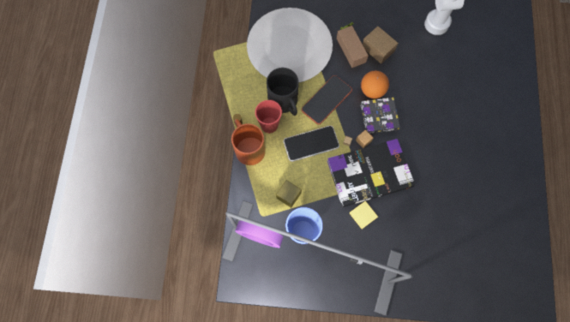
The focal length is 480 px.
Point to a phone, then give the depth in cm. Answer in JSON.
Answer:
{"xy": [327, 99], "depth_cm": 137.7}

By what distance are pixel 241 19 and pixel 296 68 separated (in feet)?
3.783

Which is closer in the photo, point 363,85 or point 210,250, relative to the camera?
point 363,85

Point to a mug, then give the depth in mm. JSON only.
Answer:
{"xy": [248, 143], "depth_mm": 1343}

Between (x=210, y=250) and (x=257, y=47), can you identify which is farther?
(x=210, y=250)

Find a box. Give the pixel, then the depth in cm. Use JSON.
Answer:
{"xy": [380, 116], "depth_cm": 134.5}

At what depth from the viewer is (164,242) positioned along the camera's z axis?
2.017 metres

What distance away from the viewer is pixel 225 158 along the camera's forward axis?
2.221 metres

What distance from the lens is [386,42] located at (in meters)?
1.385

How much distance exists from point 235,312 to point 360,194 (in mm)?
1005

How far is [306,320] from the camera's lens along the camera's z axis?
2.010 m

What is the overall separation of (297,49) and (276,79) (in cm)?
14.7

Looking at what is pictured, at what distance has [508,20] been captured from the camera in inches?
57.53

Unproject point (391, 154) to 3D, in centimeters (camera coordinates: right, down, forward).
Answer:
(28.7, -1.7, 131.3)

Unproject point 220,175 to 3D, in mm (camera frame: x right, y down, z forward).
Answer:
(-293, 65, 2198)

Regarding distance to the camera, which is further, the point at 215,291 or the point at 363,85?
the point at 215,291

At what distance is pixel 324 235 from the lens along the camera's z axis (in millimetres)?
1272

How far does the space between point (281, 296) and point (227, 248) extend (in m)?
0.184

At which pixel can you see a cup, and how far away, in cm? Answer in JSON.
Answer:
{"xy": [304, 223], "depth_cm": 118.0}

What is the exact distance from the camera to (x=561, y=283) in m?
2.054

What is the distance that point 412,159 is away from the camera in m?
1.332
